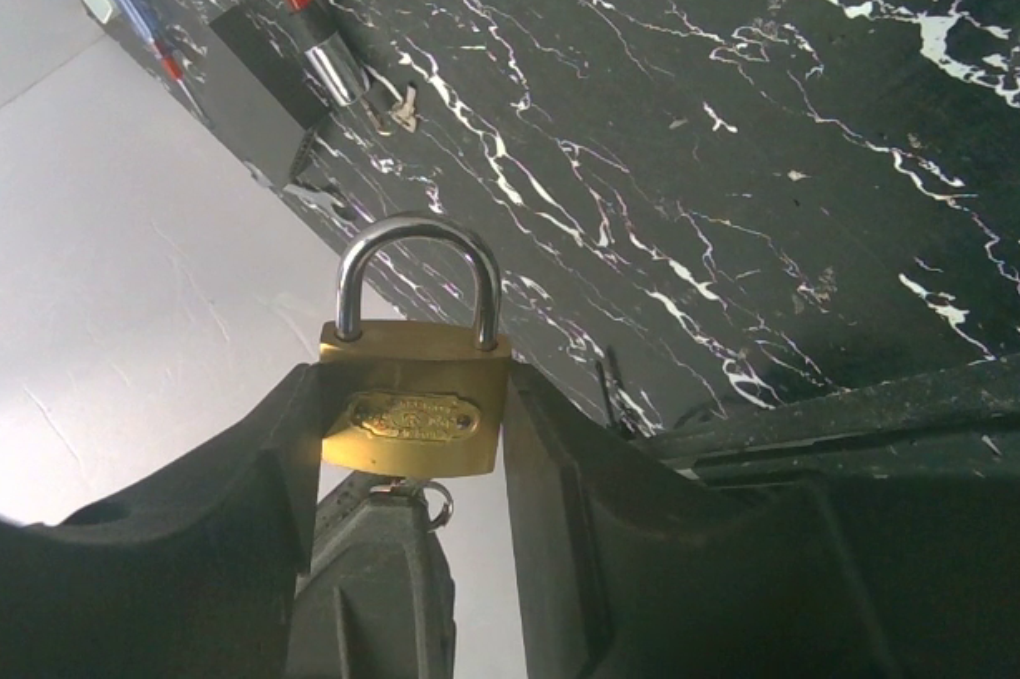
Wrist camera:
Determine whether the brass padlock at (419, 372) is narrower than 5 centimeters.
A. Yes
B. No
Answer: A.
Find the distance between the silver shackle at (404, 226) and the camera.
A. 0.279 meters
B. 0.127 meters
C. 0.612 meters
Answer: B.
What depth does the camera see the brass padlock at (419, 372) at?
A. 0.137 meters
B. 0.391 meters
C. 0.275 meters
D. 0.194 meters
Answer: A.
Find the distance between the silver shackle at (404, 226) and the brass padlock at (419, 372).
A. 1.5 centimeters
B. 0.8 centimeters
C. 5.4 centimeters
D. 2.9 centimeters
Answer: D.
